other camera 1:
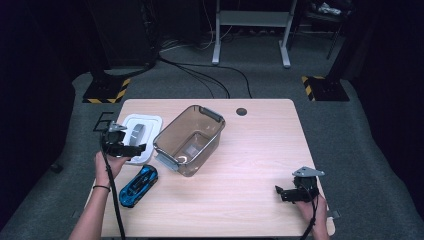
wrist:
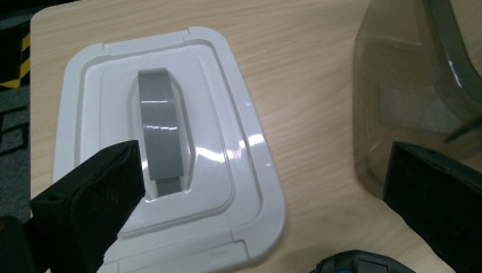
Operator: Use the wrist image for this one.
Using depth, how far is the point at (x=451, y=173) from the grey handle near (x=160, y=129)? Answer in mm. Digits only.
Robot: 163
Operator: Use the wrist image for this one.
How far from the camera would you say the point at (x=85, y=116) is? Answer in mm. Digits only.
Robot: 226
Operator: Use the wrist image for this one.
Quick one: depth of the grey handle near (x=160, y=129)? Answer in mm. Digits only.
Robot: 179
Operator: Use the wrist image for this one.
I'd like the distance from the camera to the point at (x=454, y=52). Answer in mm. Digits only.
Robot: 96
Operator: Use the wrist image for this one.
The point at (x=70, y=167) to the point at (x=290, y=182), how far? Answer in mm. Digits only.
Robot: 180
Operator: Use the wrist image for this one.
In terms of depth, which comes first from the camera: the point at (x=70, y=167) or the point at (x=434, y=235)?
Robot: point at (x=434, y=235)
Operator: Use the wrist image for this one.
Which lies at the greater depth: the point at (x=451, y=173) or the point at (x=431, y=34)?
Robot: point at (x=431, y=34)
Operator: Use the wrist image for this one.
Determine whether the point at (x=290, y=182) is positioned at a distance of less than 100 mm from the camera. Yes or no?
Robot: No.
